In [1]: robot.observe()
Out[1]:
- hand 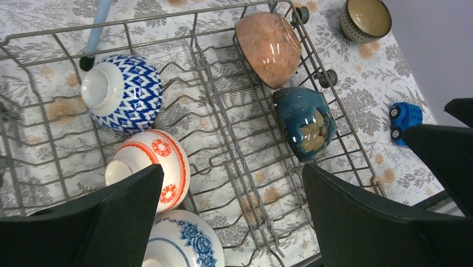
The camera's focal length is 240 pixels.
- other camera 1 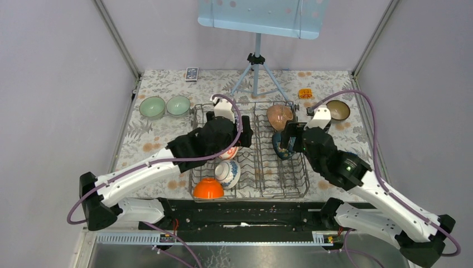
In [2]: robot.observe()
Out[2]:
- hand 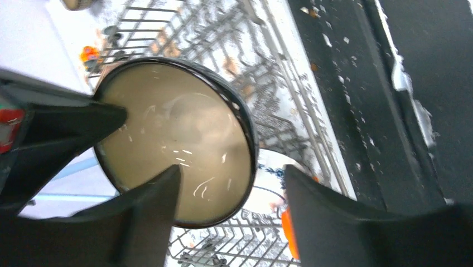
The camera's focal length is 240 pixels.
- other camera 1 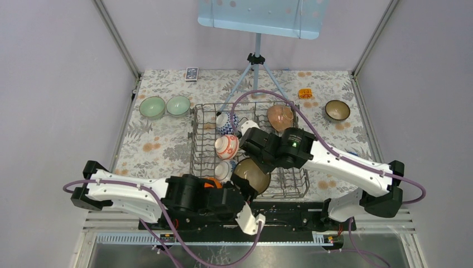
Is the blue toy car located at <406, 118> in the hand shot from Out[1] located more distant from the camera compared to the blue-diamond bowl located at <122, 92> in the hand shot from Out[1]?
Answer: Yes.
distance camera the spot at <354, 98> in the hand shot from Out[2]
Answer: 0.281 m or so.
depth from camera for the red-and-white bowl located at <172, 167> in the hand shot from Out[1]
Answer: Close to 0.286 m.
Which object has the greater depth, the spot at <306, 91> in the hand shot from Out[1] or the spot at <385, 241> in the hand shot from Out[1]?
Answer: The spot at <306, 91> in the hand shot from Out[1] sits farther back.
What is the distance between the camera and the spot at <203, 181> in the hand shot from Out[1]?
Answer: 0.383 m from the camera.
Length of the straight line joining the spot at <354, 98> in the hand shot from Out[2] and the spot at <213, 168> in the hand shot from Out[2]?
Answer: Close to 0.201 m.
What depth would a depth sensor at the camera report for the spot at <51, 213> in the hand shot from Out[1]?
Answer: Approximately 0.071 m.
